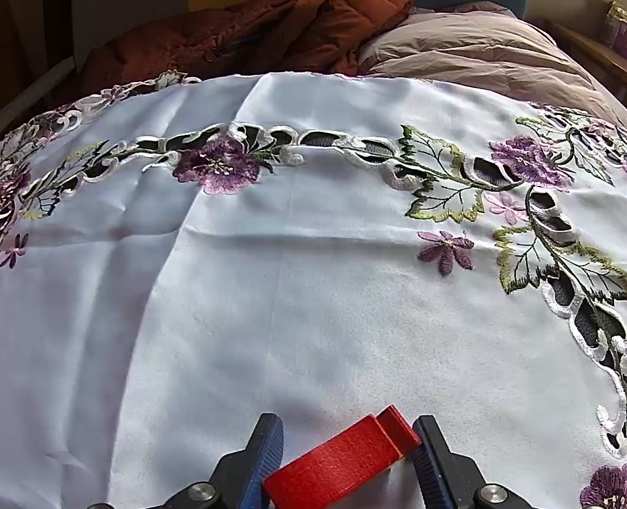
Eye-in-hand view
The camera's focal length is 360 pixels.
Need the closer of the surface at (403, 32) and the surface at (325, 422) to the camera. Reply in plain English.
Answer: The surface at (325, 422), it seems.
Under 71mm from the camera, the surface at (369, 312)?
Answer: no
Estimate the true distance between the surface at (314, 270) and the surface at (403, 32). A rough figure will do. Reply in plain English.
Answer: Close to 475mm.
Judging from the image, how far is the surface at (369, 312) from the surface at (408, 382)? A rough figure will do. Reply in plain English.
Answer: Straight line: 33mm.
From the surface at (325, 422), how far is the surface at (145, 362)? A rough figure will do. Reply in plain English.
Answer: Best guess: 76mm.
